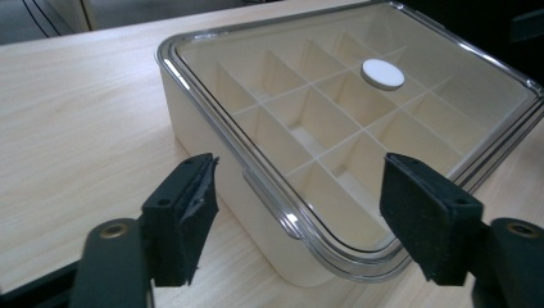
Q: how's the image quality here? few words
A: Slightly soft and grainy, but usable
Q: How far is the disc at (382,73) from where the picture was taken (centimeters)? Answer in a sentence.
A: From the lens, the disc at (382,73) is about 21.9 centimeters away.
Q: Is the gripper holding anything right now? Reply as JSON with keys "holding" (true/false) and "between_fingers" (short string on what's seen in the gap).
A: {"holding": false, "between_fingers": "the near corner of a lidded box, not gripped"}
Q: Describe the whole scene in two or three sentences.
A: A cream storage box divided into a grid of compartments sits on a light wood-grain table, with a clear lid that has a grey rim. A small round white piece is on top of the lid. Two black gripper fingers reach in from the bottom of the view, and the background beyond the table is dark.
